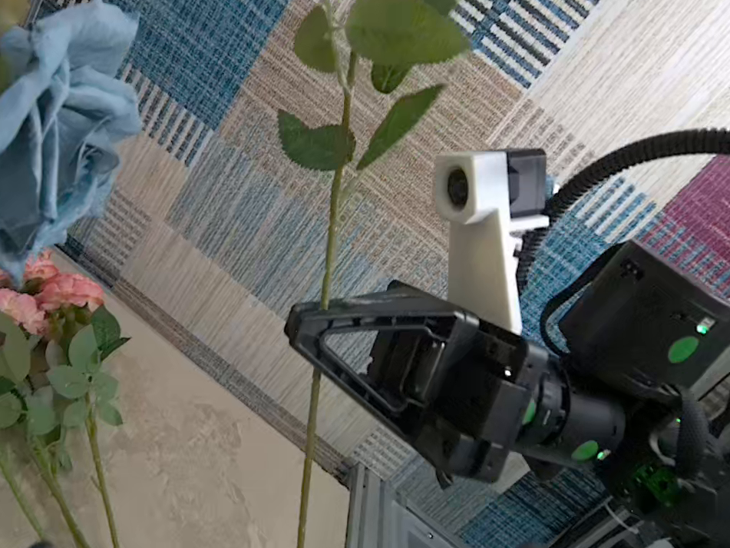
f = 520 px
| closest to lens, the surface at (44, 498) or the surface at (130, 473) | the surface at (44, 498) |
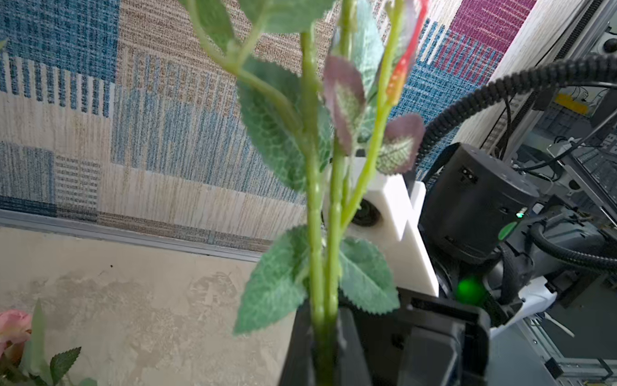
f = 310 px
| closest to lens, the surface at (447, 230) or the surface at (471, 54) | the surface at (447, 230) |
